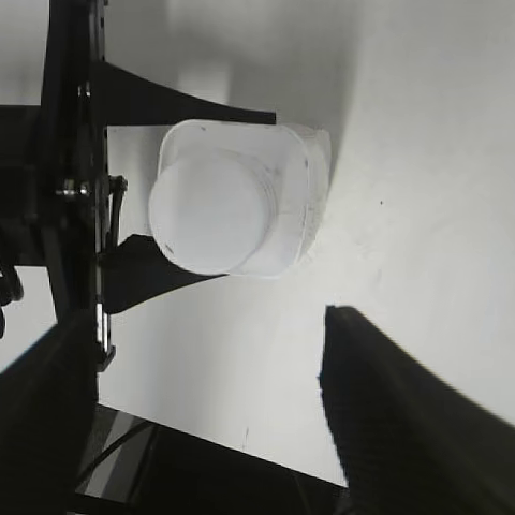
lateral and vertical TCP move to the cap at (210, 207) = Right 2 millimeters, then up 12 millimeters.
